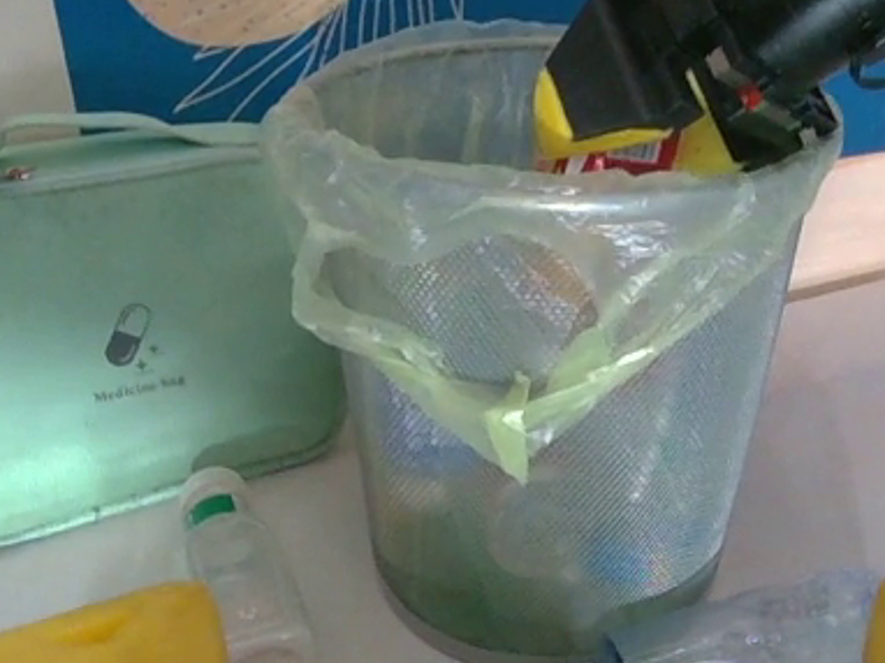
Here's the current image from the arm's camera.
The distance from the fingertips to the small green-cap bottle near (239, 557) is 43.5 centimetres.
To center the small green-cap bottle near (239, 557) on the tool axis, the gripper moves 15.8 centimetres left and 26.7 centimetres down.
